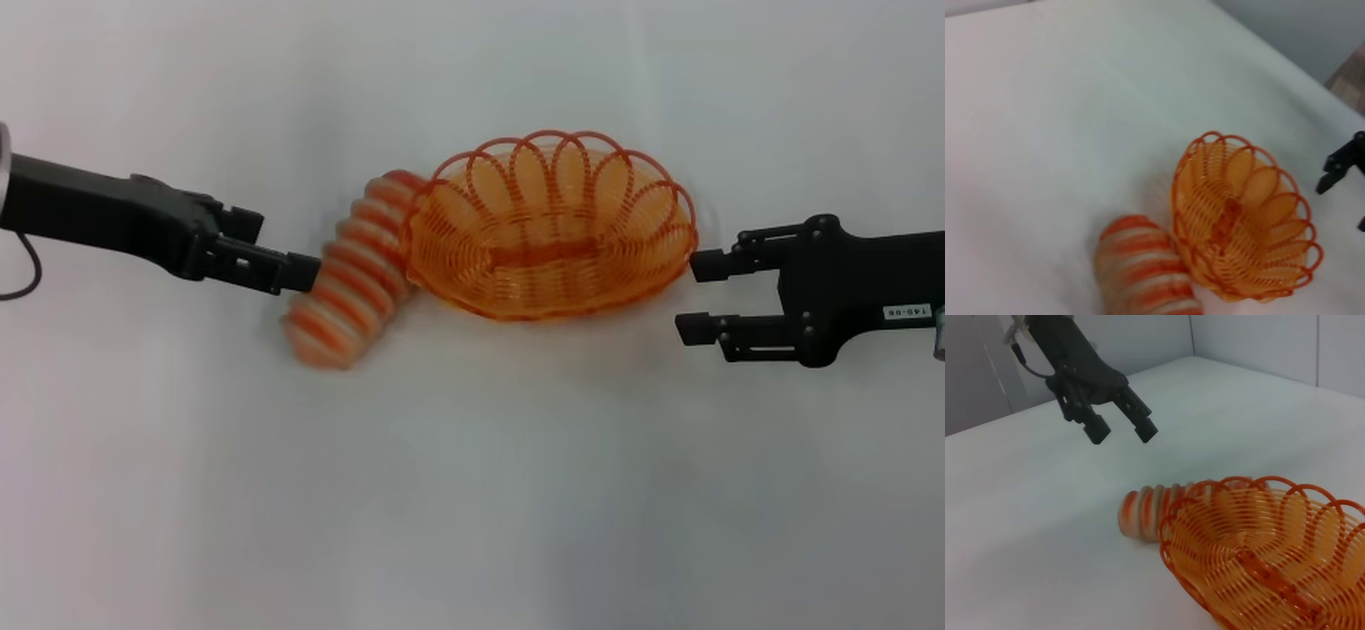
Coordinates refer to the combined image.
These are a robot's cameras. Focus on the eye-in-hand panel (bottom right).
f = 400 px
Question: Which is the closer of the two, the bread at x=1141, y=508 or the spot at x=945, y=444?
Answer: the bread at x=1141, y=508

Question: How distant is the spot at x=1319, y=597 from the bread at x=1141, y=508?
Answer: approximately 15.8 cm

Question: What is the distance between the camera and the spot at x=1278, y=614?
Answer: approximately 27.7 cm

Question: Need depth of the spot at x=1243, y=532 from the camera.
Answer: approximately 35.1 cm

